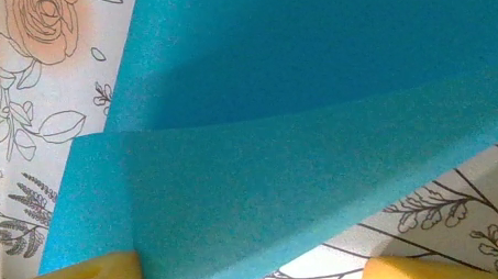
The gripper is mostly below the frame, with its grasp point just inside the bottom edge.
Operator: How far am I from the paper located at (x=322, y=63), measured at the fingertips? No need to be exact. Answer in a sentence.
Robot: The gap from the gripper tips to the paper located at (x=322, y=63) is around 2 in.
